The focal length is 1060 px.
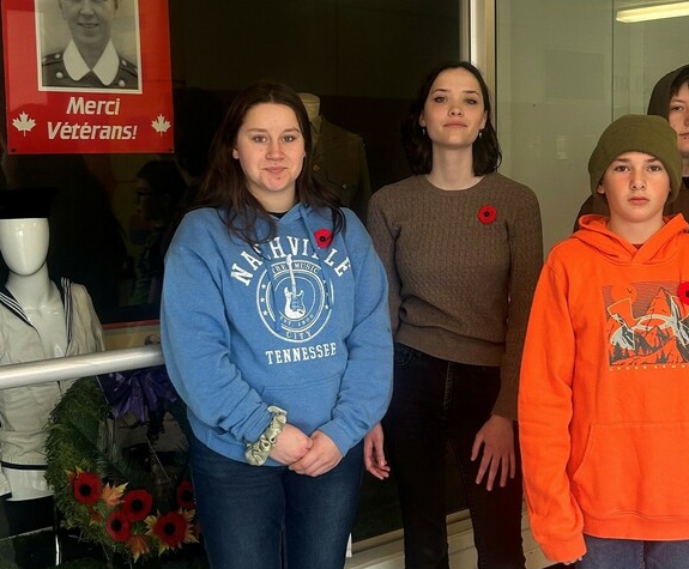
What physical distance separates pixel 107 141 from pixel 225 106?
0.31m

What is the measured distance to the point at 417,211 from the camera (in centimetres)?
237

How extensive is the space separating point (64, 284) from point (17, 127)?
1.15ft

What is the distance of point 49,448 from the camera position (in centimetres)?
229

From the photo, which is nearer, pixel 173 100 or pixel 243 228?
pixel 243 228

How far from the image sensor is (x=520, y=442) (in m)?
2.07

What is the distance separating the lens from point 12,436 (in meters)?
2.26

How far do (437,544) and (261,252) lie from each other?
32.8 inches

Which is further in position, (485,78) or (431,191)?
(485,78)

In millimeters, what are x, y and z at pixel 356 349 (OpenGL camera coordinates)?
(24, -128, -2114)

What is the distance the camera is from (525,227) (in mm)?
2348

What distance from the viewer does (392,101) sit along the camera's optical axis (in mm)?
2871

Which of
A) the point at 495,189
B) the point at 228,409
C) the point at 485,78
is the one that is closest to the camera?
the point at 228,409

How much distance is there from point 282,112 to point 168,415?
76 centimetres

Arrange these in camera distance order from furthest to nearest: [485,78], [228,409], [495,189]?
1. [485,78]
2. [495,189]
3. [228,409]

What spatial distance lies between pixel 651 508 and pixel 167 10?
5.03 ft

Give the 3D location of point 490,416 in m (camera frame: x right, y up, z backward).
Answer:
(0.32, -0.29, -2.32)

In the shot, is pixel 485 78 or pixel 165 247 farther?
pixel 485 78

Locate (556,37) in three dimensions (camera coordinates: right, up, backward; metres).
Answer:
(0.65, 0.75, -3.18)

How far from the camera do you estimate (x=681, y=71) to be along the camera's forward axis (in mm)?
2688

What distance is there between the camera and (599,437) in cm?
198

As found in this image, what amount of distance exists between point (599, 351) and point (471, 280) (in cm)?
42

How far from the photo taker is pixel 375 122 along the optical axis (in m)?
2.84
